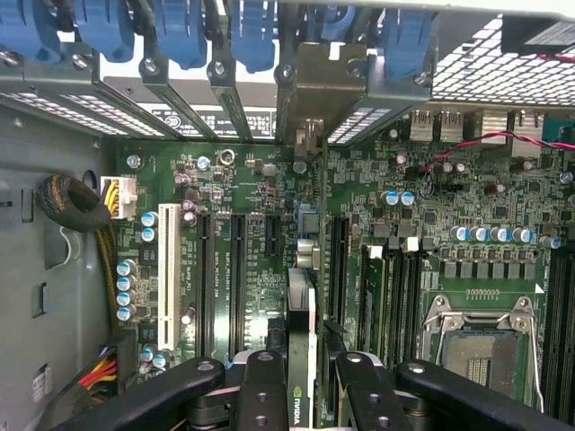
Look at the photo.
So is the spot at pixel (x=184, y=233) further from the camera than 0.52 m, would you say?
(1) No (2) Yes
1
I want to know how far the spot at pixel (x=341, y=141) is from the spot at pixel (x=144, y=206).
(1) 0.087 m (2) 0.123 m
2
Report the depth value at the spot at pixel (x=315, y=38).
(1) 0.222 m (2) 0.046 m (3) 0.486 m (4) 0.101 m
4
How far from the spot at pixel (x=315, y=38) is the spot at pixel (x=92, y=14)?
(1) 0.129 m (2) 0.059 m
2
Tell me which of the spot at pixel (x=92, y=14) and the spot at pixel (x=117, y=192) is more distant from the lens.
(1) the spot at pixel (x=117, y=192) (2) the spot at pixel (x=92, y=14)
1
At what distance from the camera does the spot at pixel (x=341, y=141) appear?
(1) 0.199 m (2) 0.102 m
1
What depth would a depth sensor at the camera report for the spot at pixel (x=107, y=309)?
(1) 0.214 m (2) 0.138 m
1
